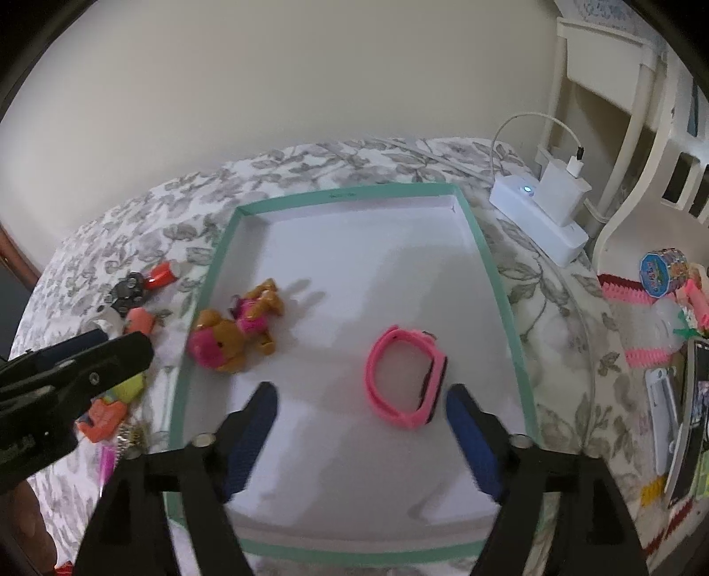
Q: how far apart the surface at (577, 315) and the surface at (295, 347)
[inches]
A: 9.5 inches
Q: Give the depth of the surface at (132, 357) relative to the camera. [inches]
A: 3.6 inches
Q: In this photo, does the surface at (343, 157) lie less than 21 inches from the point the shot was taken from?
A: yes
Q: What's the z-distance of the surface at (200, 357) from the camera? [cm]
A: 16.3 centimetres
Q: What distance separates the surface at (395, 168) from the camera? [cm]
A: 31.2 centimetres
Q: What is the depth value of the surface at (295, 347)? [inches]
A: 7.7 inches
